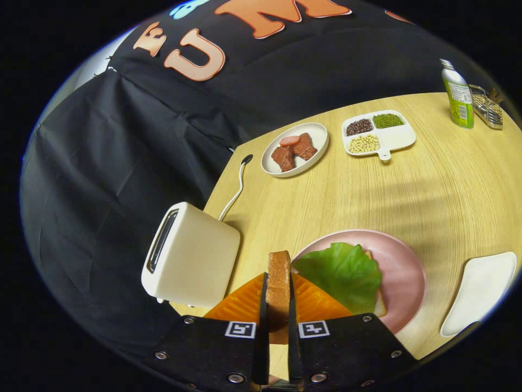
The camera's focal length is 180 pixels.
how far away is pixel x=235, y=232 from the camera in this shot
Reply in plain English.
Around 14.5 in.

Estimate depth: the pink plate at x=404, y=272. Reply in plain English.
5.5 in, roughly.

depth of the lettuce leaf at x=342, y=272
Reply in plain English.
Roughly 7.2 in from the viewpoint.

Any idea how far pixel x=386, y=272 is from the lettuce leaf at x=342, y=272? Reply in plain English.
Straight line: 2.3 in.

Which is the more distant of the bread slice at x=278, y=286 and pixel x=383, y=158? Reply in plain English.
The farther one is pixel x=383, y=158.

Depth of the toaster at x=192, y=256 from the viewer? Reply in plain English.
The camera is 11.0 in from the toaster at x=192, y=256.

What's farther from the viewpoint: pixel x=185, y=168 or pixel x=198, y=301? Reply in plain English.
The farther one is pixel x=185, y=168.

Give the depth of pixel x=153, y=157 relative to the camera. Reply in plain English.
It's roughly 34.0 in from the lens.

